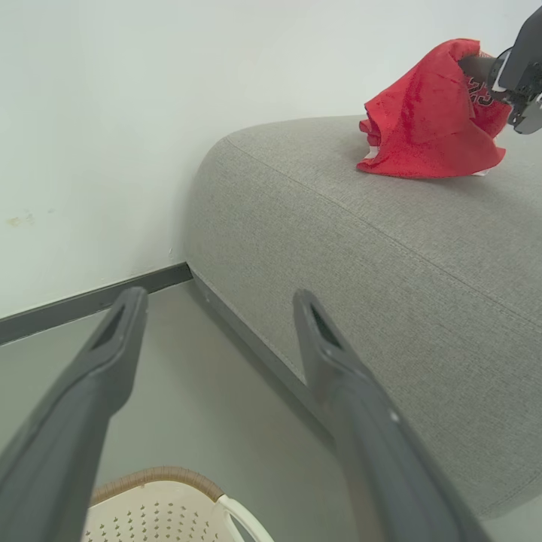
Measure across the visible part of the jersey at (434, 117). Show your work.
Real size ≈ 13.9 cm
Endpoints: (431, 177), (439, 44)
Size in the image = √((439 − 431)² + (177 − 44)²) = 133 px
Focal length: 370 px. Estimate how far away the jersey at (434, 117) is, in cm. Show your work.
Depth = focal length × real size / size in the image = 370 × 13.9 / 133 = 38.7 cm
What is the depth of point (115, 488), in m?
0.312
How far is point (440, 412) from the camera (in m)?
0.340
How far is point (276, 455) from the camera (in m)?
0.504
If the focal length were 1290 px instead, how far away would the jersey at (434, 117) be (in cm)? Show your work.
Depth = focal length × real size / size in the image = 1290 × 13.9 / 133 = 134.8 cm
